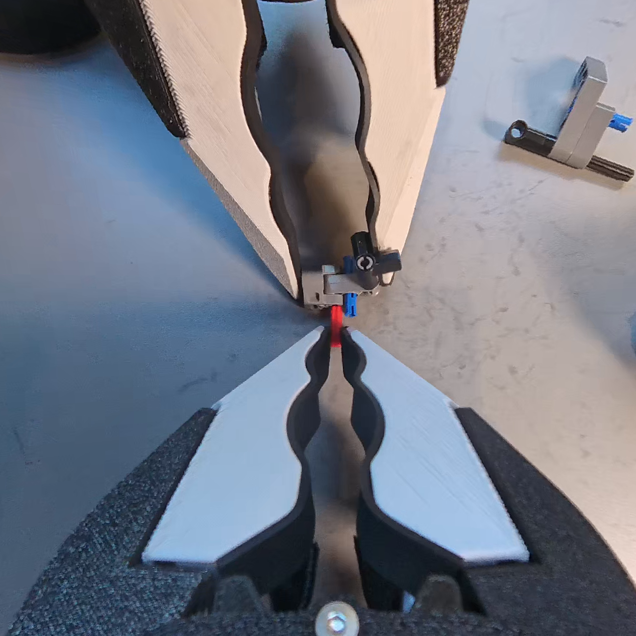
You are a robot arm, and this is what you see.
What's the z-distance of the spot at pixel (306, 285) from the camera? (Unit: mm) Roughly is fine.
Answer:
149 millimeters
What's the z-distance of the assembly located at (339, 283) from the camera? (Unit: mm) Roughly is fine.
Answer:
151 millimeters
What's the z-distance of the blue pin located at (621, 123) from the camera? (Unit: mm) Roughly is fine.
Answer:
164 millimeters
